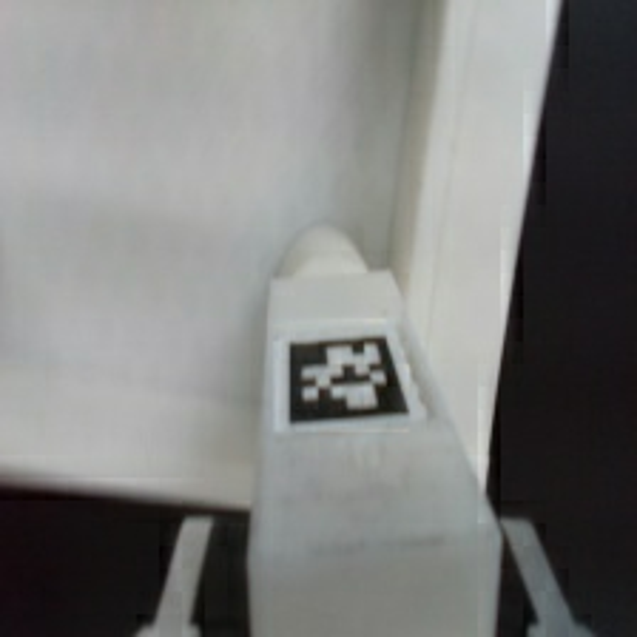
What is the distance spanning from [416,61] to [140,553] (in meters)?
0.127

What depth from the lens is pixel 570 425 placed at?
158 mm

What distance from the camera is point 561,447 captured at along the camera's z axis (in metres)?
0.159

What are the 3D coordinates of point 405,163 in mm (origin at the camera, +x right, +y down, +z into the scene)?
(23, -24, 125)

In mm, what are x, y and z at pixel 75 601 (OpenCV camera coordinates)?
(-86, 57, 157)

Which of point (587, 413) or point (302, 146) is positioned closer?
point (302, 146)

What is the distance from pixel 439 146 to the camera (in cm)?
11.3

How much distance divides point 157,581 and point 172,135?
0.284 ft

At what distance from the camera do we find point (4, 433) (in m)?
0.129

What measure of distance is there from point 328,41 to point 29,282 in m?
0.099

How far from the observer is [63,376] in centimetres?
14.1

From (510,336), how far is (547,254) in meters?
0.019

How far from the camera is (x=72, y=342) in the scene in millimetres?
140

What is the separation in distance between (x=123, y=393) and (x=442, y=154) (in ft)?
0.342

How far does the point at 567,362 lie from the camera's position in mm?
154

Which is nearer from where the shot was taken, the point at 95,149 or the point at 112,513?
the point at 95,149

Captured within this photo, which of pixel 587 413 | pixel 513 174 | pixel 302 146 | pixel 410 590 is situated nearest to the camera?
pixel 410 590

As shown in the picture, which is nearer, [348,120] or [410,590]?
[410,590]

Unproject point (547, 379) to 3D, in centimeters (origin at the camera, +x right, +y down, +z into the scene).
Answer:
(7.7, 1.3, 15.5)

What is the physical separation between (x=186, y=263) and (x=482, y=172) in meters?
0.087

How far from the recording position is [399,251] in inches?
4.92

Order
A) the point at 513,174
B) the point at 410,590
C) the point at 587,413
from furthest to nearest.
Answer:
the point at 587,413 > the point at 513,174 > the point at 410,590

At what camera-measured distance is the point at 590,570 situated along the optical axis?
168 mm
